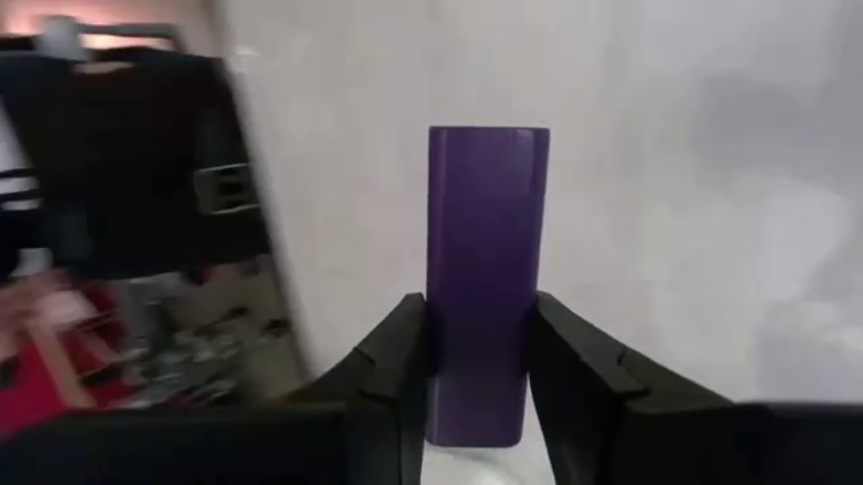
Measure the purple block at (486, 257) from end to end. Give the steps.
True size ≈ 7.0 cm
Edge pixels: (482, 447), (489, 129)
Size in the image = √((489 - 482)² + (447 - 129)²) = 318 px
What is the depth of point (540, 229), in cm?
9.0
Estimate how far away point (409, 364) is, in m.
0.074
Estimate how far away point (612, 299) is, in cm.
22.2
